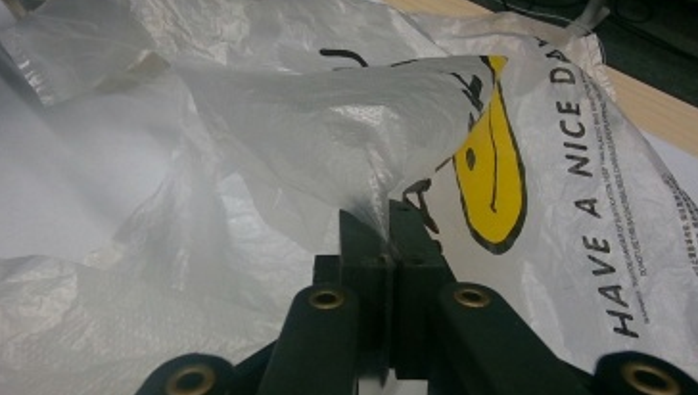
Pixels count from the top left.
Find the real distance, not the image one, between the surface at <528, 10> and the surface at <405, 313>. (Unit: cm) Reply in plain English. Roughly 173.7 cm.
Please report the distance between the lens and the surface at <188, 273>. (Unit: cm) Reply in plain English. It's roughly 26.0 cm from the lens.
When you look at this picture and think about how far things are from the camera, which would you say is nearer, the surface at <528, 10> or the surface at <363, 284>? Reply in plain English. The nearer one is the surface at <363, 284>.
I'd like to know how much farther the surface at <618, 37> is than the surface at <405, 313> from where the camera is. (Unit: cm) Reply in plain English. Roughly 140.2 cm.
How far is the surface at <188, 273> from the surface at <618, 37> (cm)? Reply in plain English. My estimate is 171.2 cm.
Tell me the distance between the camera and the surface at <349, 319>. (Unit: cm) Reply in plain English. Roughly 6.7 cm.
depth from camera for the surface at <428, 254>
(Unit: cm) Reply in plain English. I'd estimate 8.3 cm.
